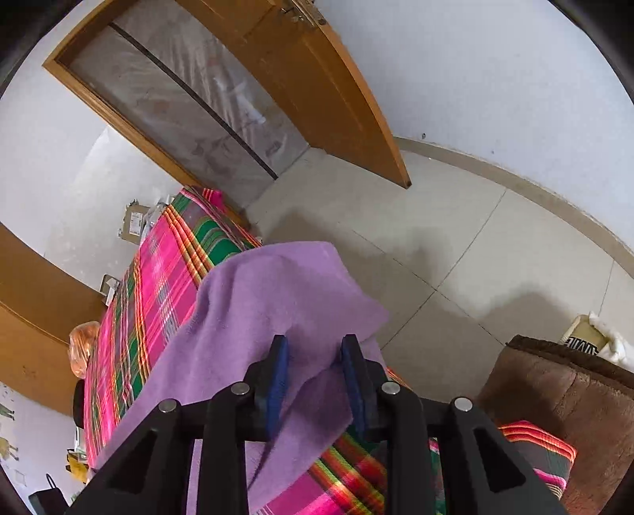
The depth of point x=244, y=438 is 6.1 centimetres.
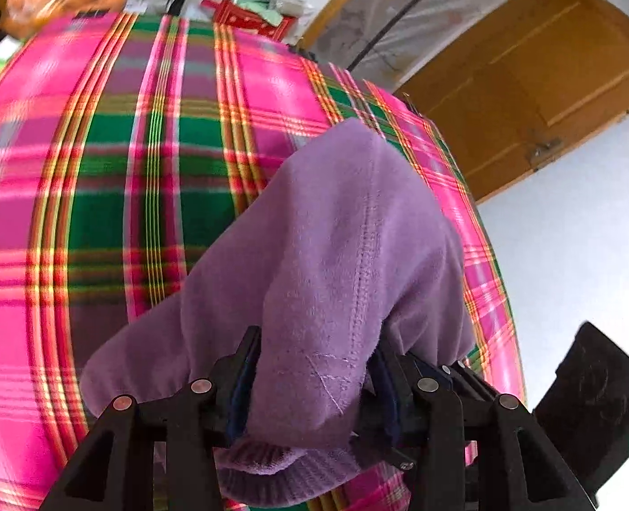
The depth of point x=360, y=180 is 12.0 centimetres.
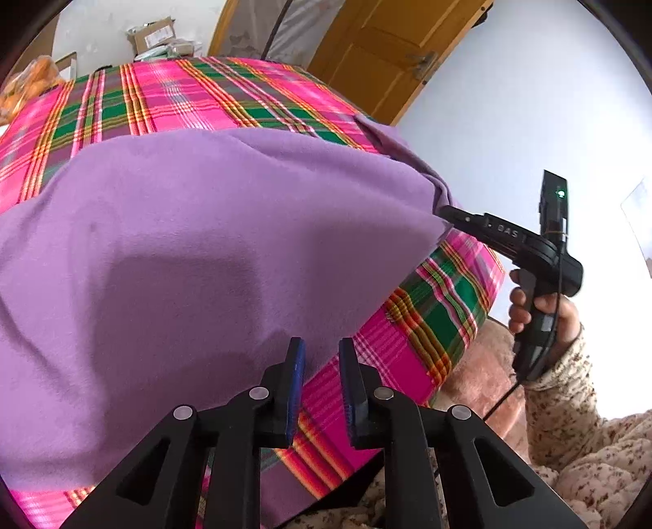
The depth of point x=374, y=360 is 17.0 centimetres.
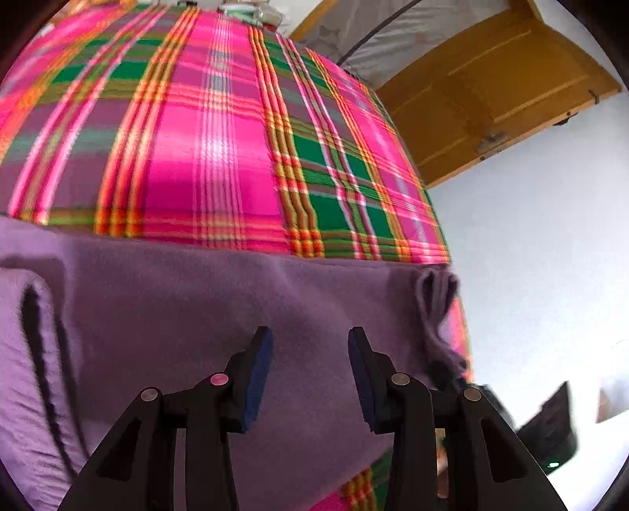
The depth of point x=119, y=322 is 8.1 centimetres.
